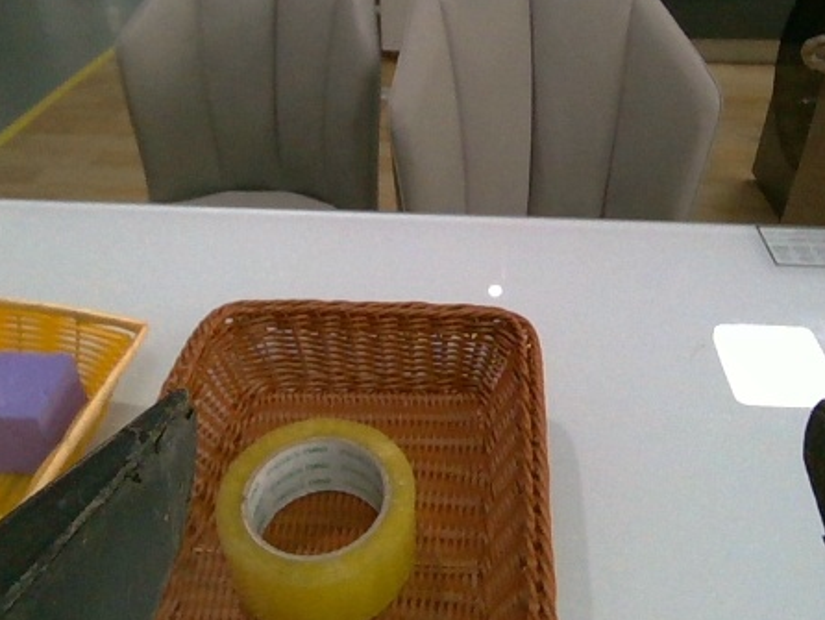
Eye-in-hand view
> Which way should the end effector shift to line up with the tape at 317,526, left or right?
left
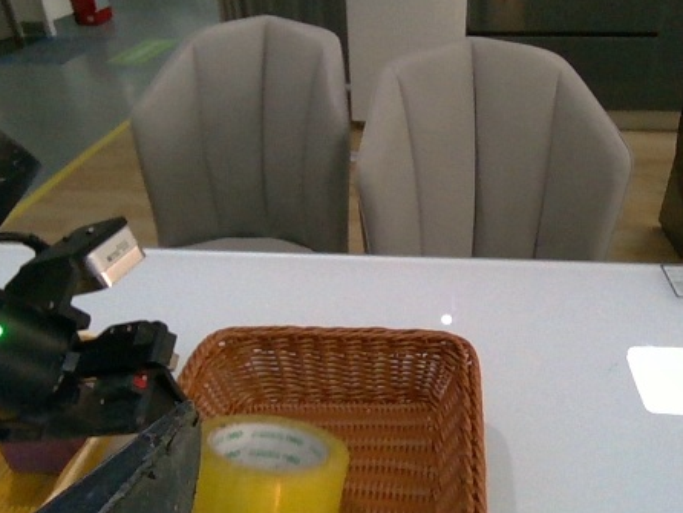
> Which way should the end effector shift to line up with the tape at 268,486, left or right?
left
